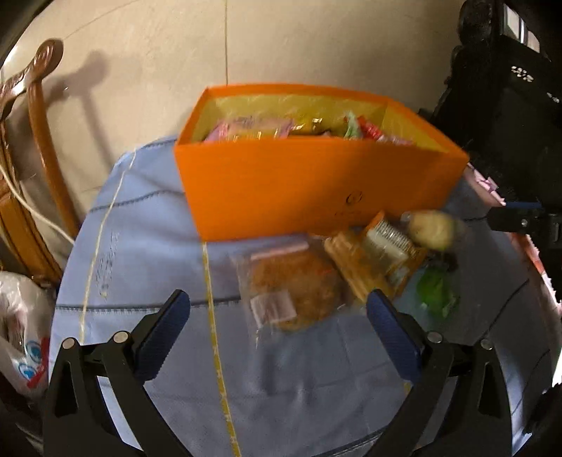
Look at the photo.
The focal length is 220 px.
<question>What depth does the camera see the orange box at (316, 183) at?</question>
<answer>17.8 centimeters, roughly.</answer>
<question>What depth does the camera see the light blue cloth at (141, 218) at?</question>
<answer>24.0 centimeters, roughly.</answer>
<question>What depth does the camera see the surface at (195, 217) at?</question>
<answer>18.9 centimeters, roughly.</answer>
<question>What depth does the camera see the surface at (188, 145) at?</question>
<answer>13.5 centimeters, roughly.</answer>
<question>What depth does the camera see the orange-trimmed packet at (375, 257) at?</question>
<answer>20.1 centimeters, roughly.</answer>
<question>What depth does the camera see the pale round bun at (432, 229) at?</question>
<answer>19.1 centimeters, roughly.</answer>
